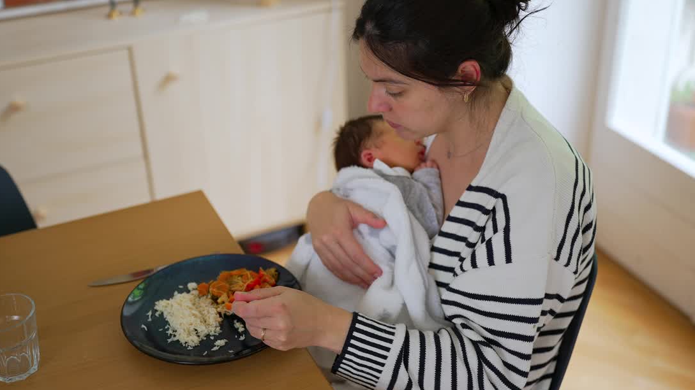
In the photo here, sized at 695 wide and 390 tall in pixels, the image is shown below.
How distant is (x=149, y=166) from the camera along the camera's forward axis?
264 centimetres

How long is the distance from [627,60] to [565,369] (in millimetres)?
1619

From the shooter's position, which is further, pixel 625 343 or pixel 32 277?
pixel 625 343

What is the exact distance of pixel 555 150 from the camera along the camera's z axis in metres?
1.17

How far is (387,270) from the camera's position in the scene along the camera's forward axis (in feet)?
4.17

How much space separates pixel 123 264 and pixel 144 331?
253 millimetres

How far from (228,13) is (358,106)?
759 mm

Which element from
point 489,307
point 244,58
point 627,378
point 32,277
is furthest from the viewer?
point 244,58

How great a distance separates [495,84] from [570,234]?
0.94ft

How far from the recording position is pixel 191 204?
1560 millimetres

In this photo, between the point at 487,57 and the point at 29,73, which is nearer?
the point at 487,57

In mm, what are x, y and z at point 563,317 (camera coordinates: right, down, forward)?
(357, 202, 1253)

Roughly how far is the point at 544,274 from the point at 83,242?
2.84ft

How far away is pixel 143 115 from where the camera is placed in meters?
2.55

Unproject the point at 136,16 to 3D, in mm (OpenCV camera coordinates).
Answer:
(-748, -636, 2673)

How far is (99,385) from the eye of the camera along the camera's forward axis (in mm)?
1076

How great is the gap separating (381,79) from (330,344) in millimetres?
413

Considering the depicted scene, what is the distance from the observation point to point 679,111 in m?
2.47

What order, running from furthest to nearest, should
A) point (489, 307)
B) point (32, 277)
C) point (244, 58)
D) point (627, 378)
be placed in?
1. point (244, 58)
2. point (627, 378)
3. point (32, 277)
4. point (489, 307)

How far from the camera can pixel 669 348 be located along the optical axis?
7.58 feet

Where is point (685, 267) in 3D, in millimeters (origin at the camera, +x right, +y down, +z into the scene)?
(1074, 230, 2408)

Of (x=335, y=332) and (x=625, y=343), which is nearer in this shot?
(x=335, y=332)

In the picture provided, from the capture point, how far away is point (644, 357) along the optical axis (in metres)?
2.29
